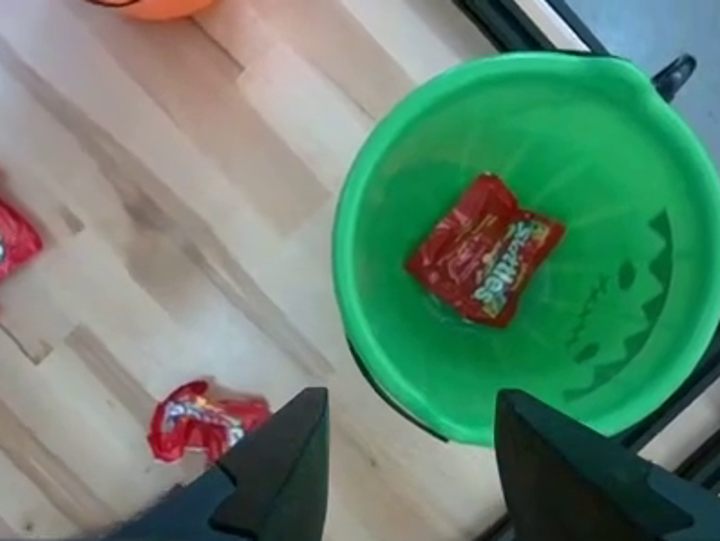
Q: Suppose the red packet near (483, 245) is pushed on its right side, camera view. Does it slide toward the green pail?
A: no
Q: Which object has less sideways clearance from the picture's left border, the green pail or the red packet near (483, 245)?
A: the red packet
